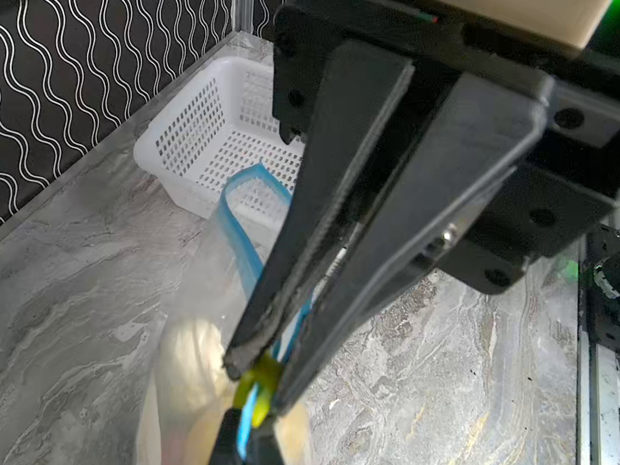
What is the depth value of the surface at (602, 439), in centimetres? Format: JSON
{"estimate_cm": 47.6}
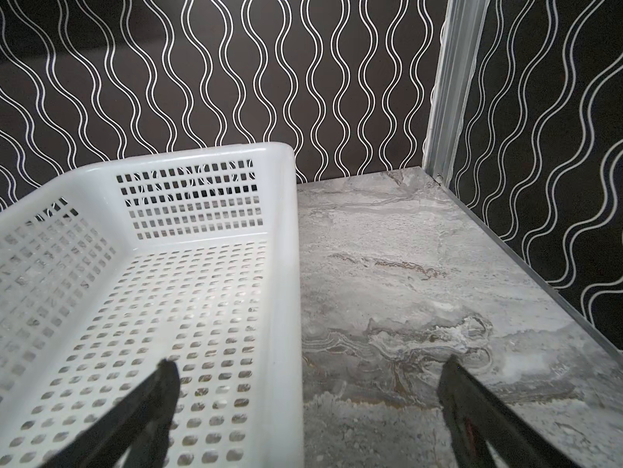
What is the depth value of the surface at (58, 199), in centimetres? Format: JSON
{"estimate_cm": 27.2}
